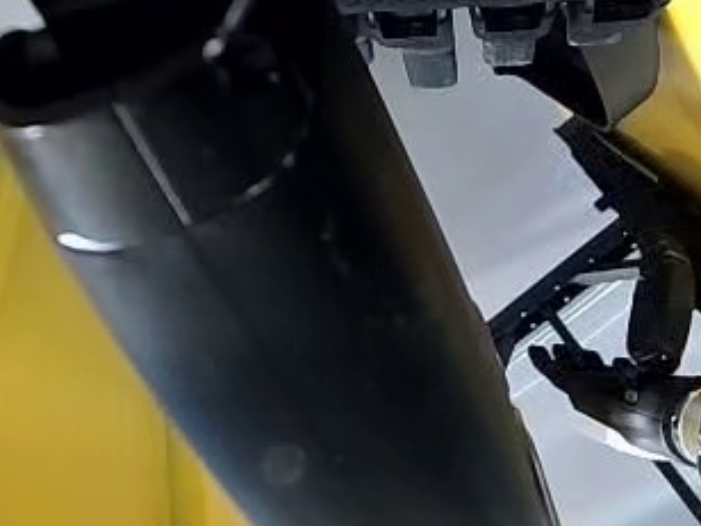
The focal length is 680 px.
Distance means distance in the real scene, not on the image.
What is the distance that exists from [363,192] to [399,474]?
0.091 ft

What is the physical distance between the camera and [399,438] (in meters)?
0.06

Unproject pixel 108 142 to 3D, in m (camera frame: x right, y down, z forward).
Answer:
(-0.016, -0.008, 0.050)

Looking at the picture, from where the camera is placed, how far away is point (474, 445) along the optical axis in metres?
0.07

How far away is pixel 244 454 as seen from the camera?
0.07 metres

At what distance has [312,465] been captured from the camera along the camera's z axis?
6.4cm

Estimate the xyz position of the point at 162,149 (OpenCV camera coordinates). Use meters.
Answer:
(-0.013, -0.008, 0.050)

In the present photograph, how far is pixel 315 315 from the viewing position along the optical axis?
5.7 cm

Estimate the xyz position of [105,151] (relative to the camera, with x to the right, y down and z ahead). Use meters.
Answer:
(-0.017, -0.008, 0.050)

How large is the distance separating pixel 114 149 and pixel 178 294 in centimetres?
1.3

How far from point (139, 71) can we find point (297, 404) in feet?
0.10

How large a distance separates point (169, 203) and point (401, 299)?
0.02 m

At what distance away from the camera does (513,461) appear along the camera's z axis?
0.07 metres

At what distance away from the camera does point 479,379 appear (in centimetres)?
6.6

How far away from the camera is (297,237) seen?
0.06 m

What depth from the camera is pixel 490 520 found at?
72mm
